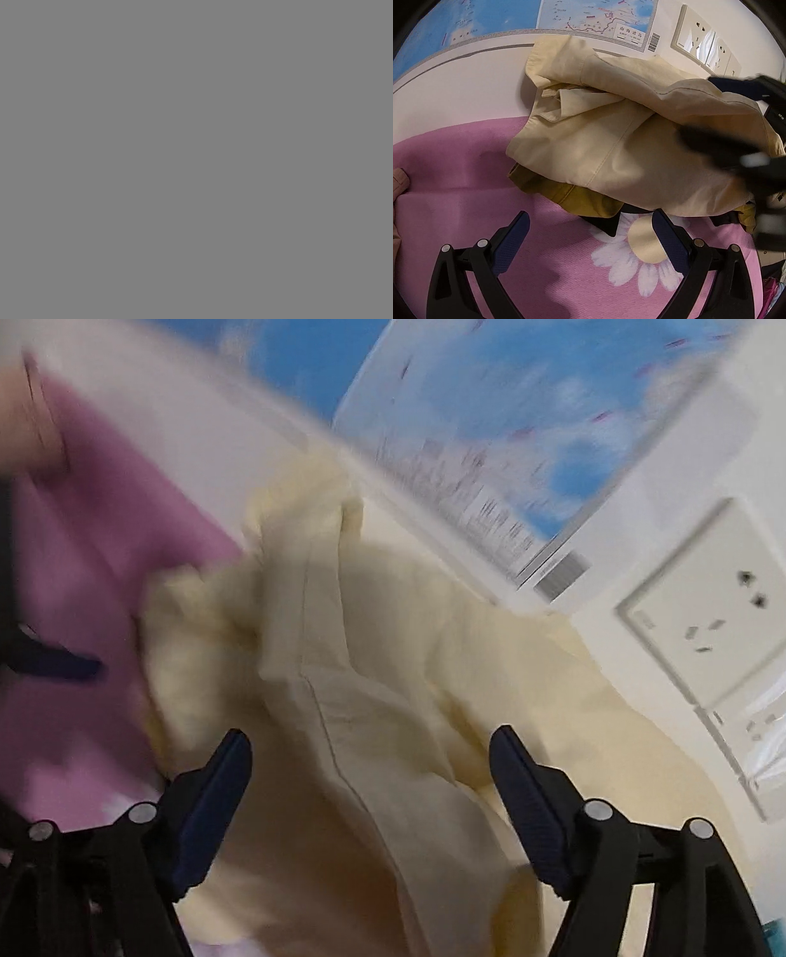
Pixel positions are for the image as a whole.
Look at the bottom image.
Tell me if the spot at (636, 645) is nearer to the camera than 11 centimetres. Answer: No
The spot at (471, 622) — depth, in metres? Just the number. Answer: 0.225
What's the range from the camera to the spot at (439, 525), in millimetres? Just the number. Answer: 217
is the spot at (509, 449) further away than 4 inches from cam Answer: Yes
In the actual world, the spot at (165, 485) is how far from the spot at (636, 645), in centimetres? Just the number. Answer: 35.3
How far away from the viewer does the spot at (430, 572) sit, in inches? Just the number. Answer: 9.1
